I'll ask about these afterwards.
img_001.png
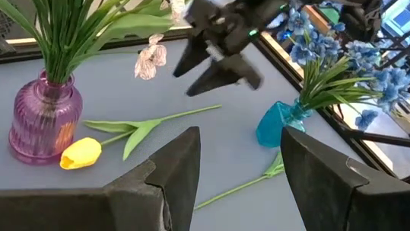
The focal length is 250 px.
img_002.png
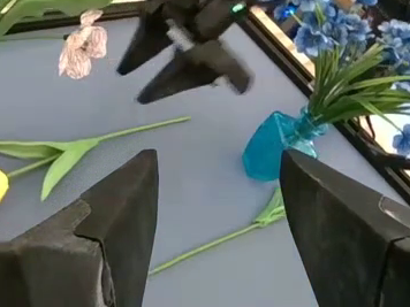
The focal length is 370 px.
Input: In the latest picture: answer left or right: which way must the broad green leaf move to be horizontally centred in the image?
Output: right
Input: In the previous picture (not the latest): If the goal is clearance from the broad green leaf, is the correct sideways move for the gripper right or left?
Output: right
